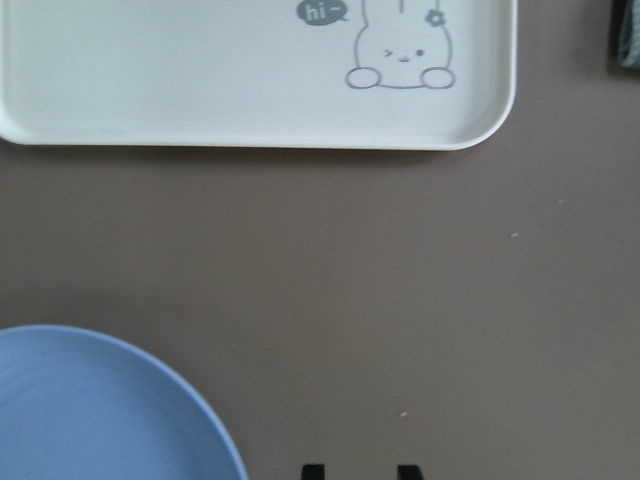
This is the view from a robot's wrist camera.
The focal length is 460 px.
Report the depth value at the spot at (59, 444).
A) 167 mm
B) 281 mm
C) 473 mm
B
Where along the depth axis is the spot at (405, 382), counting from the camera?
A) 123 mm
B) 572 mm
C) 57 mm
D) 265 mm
D
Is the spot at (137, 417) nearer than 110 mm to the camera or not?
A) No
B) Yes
A
